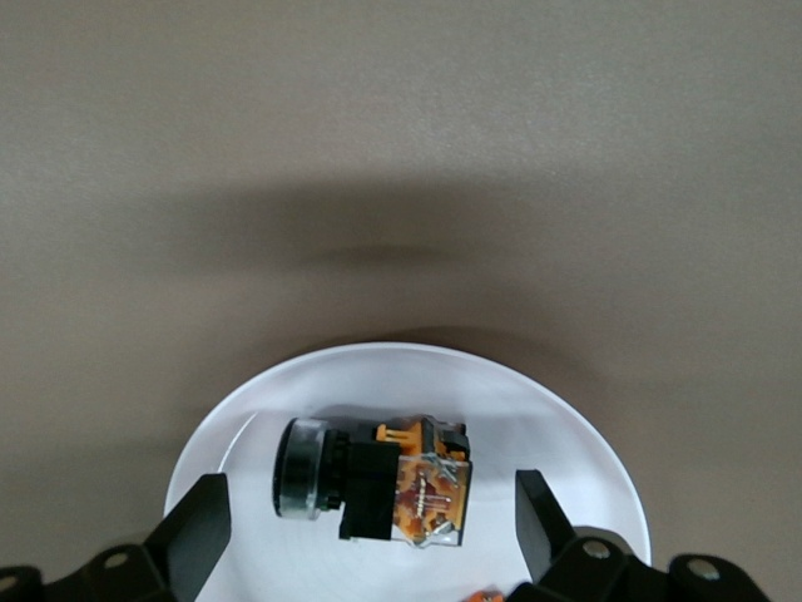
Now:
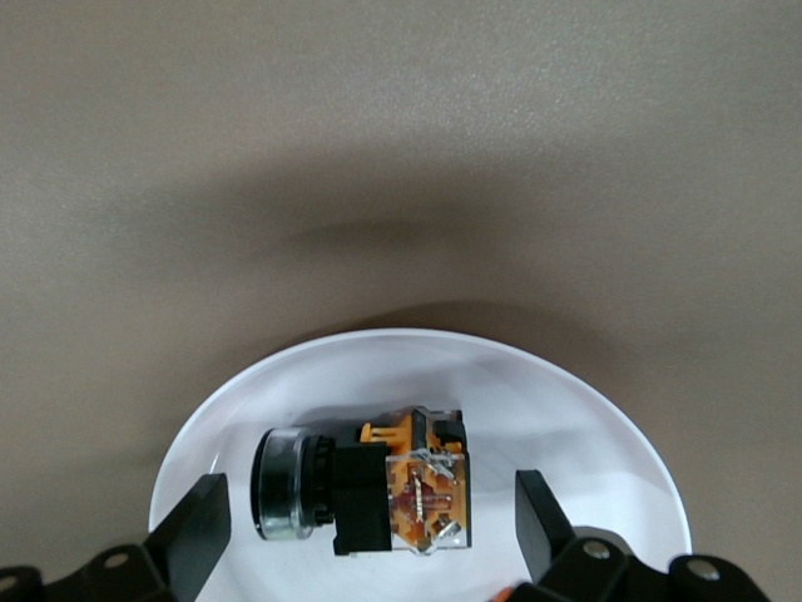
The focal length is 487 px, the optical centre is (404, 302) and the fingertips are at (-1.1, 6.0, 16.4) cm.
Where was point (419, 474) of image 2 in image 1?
[425, 475]
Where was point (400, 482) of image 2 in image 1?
[408, 479]
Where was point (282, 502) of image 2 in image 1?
[301, 484]
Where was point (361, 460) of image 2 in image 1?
[376, 456]
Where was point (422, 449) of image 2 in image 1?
[432, 453]
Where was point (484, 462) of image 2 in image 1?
[477, 472]
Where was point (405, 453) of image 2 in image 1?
[416, 454]
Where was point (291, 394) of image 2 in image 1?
[311, 391]
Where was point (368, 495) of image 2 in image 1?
[379, 487]
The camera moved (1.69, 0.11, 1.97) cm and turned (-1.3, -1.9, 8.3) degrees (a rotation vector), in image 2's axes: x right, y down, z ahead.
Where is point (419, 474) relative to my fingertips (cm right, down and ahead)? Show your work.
In image 1: (425, 475)
Lens distortion: small
With the camera's turn undone = (425, 475) rotated by (1.3, 1.9, -8.3) degrees = (465, 457)
Disparity in x = 465 − 419 = 46 px
Pixels from centre = 465 − 404 = 61 px
Depth = (focal length × move right − pixels from centre × move ahead) ÷ disparity = (487 × 1.69 − 61 × 1.97) ÷ 46 = (823.03 − 120.17) ÷ 46 = 702.86 ÷ 46 = 15.3 cm
Right of the camera = (x − centre x) × depth ÷ focal length = (419 − 404) × 15.3 ÷ 487 = 0.5 cm
Down from the camera = (y − centre y) × depth ÷ focal length = (474 − 302) × 15.3 ÷ 487 = 5.4 cm
Offset = (right, down, depth) − fingertips = (0.5, 5.4, 15.3) − (-1.1, 6.0, 16.4) = (1.6, -0.6, -1.1) cm
Between the fingers? yes
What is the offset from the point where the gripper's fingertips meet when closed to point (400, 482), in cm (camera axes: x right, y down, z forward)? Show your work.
In image 1: (408, 479)
Lens distortion: small
With the camera's turn undone = (408, 479) rotated by (1.3, 1.9, -8.3) degrees = (449, 463)
Disparity in x = 449 − 400 = 49 px
Pixels from centre = 449 − 404 = 45 px
Depth = (focal length × move right − pixels from centre × move ahead) ÷ disparity = (487 × 1.69 − 45 × 1.97) ÷ 49 = (823.03 − 88.65) ÷ 49 = 734.38 ÷ 49 = 15.0 cm
Right of the camera = (x − centre x) × depth ÷ focal length = (400 − 404) × 15.0 ÷ 487 = -0.1 cm
Down from the camera = (y − centre y) × depth ÷ focal length = (482 − 302) × 15.0 ÷ 487 = 5.5 cm
Offset = (right, down, depth) − fingertips = (-0.1, 5.5, 15.0) − (-1.1, 6.0, 16.4) = (1.0, -0.5, -1.4) cm
Between the fingers? yes
